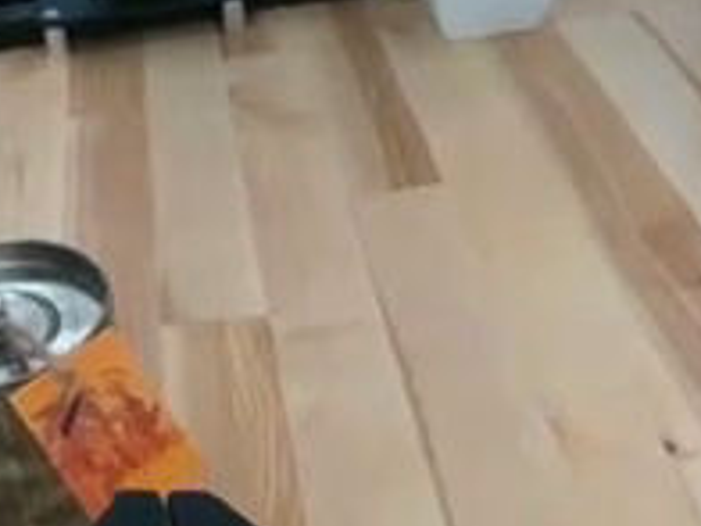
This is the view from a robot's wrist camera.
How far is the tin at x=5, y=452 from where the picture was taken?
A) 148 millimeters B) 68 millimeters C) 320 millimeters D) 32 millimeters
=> C)
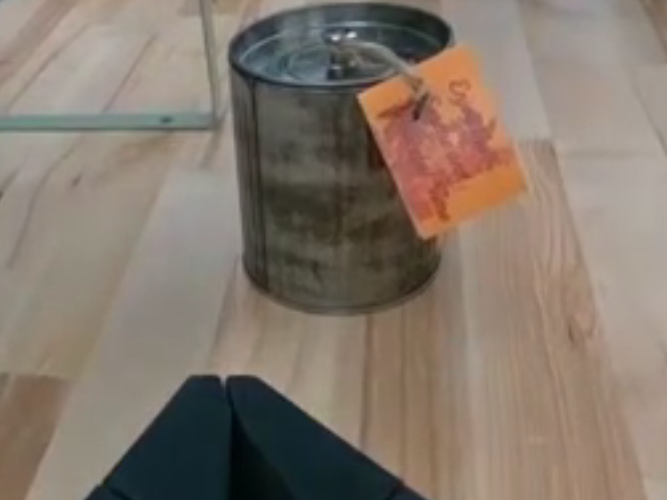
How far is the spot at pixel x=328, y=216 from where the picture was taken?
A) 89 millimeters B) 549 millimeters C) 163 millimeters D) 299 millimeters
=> D)
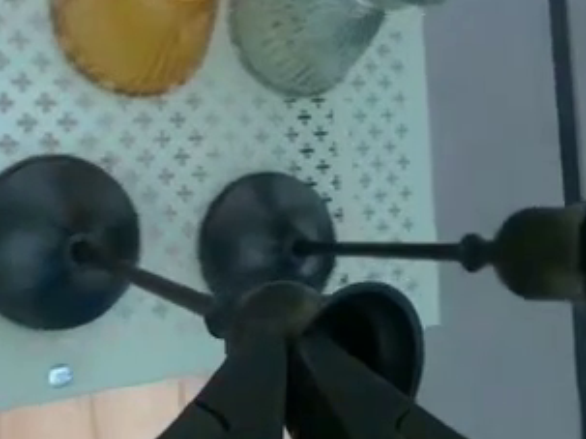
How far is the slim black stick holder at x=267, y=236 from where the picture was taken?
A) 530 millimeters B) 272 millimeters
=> B)
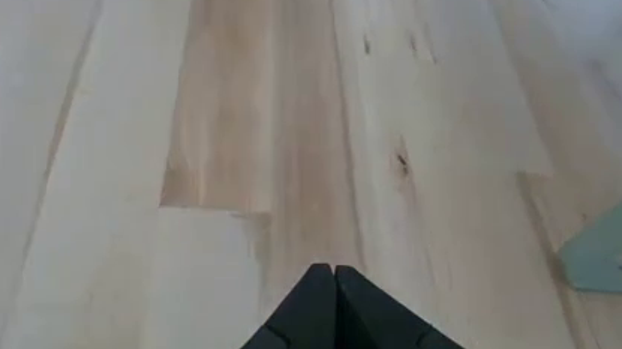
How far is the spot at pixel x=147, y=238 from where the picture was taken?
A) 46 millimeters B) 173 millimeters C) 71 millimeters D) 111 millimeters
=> B)
